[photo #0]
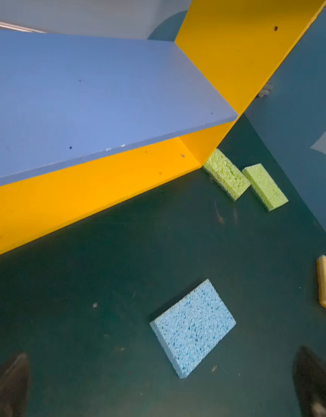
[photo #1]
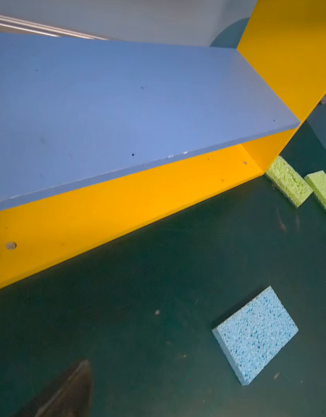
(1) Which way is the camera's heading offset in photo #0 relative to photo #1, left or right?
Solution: Right.
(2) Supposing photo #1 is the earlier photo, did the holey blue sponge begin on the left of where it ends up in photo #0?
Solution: No.
